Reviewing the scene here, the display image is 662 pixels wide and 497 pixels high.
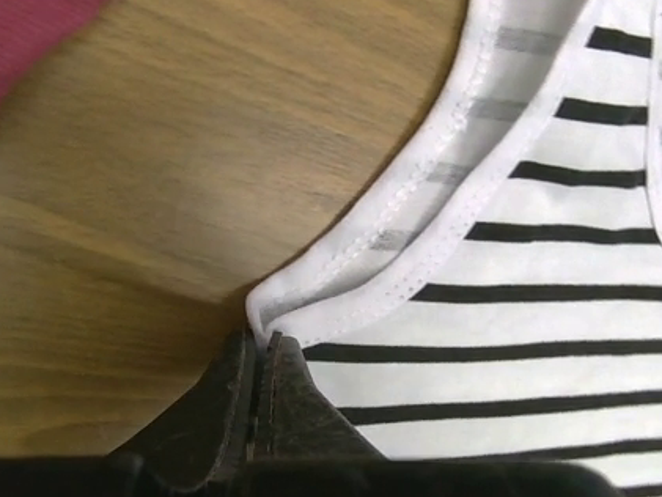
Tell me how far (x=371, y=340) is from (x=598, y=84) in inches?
3.67

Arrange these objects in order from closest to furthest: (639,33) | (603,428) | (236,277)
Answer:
(236,277), (639,33), (603,428)

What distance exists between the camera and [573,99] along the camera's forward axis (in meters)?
0.172

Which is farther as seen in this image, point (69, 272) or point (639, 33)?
point (639, 33)

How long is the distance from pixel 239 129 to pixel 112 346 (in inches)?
2.30

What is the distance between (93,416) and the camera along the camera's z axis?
0.141 metres

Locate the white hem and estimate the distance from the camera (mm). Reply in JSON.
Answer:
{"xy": [321, 276], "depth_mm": 155}

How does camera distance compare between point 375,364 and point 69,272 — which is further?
point 375,364

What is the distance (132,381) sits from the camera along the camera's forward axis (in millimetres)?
143

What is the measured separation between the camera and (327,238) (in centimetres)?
15.5

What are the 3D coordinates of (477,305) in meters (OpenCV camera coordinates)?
(0.041, 0.016, 0.175)

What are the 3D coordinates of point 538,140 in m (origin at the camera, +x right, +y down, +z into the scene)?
(0.055, -0.029, 0.171)

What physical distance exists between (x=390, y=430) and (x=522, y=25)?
11.2cm

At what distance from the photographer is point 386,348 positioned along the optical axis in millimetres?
166

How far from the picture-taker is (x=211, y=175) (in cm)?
14.1

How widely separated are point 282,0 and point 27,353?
0.098m

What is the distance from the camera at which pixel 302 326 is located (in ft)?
0.506

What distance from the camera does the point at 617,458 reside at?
0.210 m
